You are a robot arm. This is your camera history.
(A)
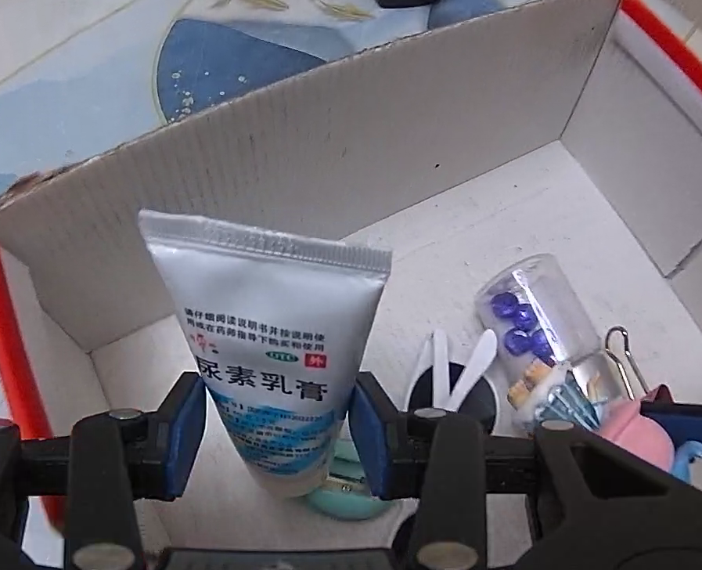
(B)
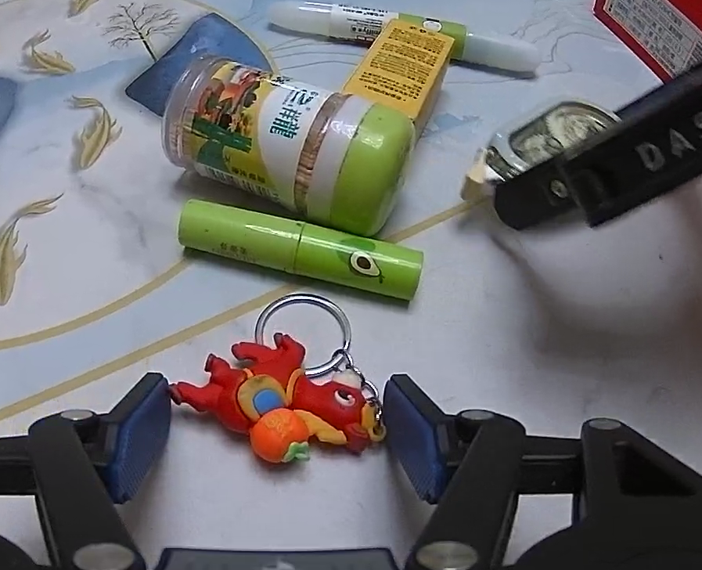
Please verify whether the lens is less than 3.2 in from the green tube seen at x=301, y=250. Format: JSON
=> {"answer": false}
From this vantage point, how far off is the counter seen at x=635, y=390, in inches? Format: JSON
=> {"answer_in": 7.4}
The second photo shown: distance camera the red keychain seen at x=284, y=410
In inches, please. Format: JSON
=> {"answer_in": 6.1}
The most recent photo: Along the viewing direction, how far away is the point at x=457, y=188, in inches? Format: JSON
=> {"answer_in": 9.2}
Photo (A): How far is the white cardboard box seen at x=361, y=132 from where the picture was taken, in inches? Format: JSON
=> {"answer_in": 8.6}
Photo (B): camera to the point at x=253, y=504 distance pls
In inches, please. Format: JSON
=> {"answer_in": 6.0}
